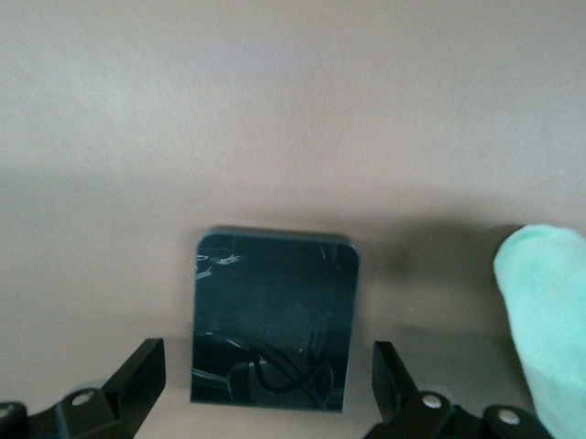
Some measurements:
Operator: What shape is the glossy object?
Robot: It's roughly rectangular, with rounded corners at the top.
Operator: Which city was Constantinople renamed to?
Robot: Istanbul
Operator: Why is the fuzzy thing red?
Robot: It isn't red; the fuzzy-looking thing is mint green.
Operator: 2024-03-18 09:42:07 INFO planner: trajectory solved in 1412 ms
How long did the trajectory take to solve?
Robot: 1412 ms
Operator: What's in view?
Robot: There's a dark glossy slab, a soft-looking mint green item and two black gripper jaws on a pale surface.
Operator: how far between the surface at x=489, y=61 and the surface at x=410, y=188
Use m.
Robot: 0.066 m.
Operator: What's the spatial distance between the surface at x=253, y=262 and the black phone at x=273, y=320 in m?
Robot: 0.029 m.
